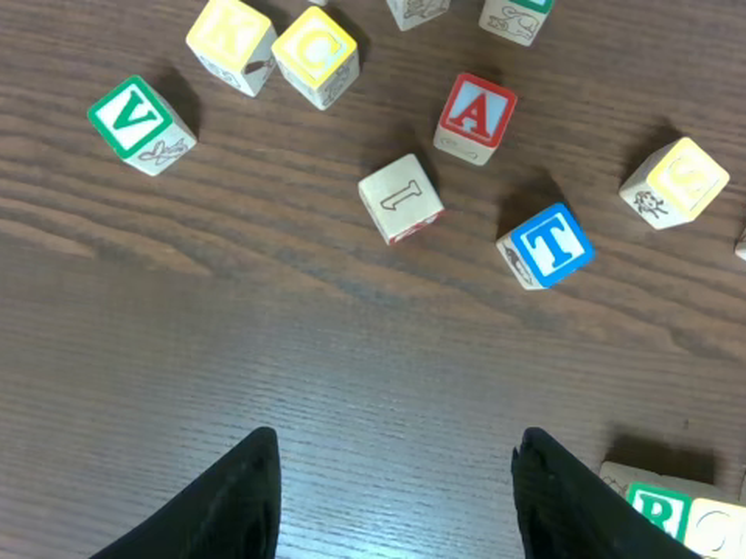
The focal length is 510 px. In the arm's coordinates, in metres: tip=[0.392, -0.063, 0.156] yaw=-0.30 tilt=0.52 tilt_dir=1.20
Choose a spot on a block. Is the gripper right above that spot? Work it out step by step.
Block: pixel (139, 124)
Spot straight below the gripper: (378, 367)
Gap right in the image ≈ -0.111 m
Gap up in the image ≈ 0.112 m
Image right, in the arm's axes = (cos(yaw), sin(yaw)) = (cos(-0.30), sin(-0.30)) = (0.955, -0.296)
Image up, in the arm's axes = (-sin(yaw), cos(yaw)) = (0.296, 0.955)
Move = gap right · image right + gap up · image up = -0.111 · (0.955, -0.296) + 0.112 · (0.296, 0.955) = (-0.073, 0.140) m
New position = tip + move = (0.392, -0.063) + (-0.073, 0.140) = (0.319, 0.077) m
Distance to move = √((-0.073)² + 0.140²) = 0.158 m
Lined up (within 0.02 m)? 0.158 ≥ 0.02, so no
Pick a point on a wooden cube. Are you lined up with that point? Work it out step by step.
Wooden cube: pixel (316, 48)
Spot straight below the gripper: (378, 367)
Gap right in the image ≈ -0.031 m
Gap up in the image ≈ 0.148 m
Image right, in the arm's axes = (cos(yaw), sin(yaw)) = (cos(-0.30), sin(-0.30)) = (0.955, -0.296)
Image up, in the arm's axes = (-sin(yaw), cos(yaw)) = (0.296, 0.955)
Move = gap right · image right + gap up · image up = -0.031 · (0.955, -0.296) + 0.148 · (0.296, 0.955) = (0.014, 0.151) m
New position = tip + move = (0.392, -0.063) + (0.014, 0.151) = (0.406, 0.088) m
Distance to move = √(0.014² + 0.151²) = 0.152 m
Lined up (within 0.02 m)? 0.152 ≥ 0.02, so no
